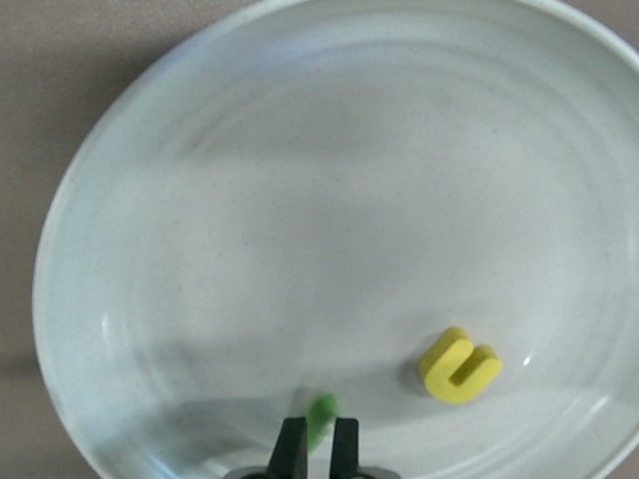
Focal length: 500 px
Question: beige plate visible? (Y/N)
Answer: Y

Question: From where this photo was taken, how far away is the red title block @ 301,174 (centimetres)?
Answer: not in this picture

